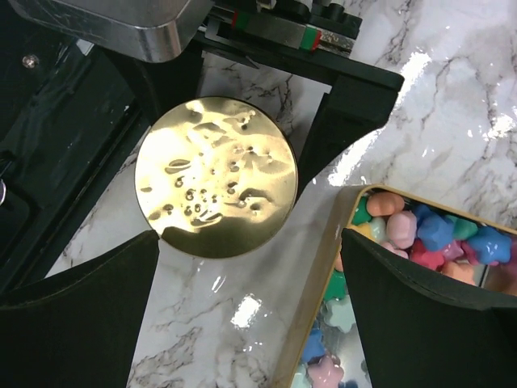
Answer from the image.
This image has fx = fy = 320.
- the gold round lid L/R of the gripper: left
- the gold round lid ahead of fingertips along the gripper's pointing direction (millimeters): 28
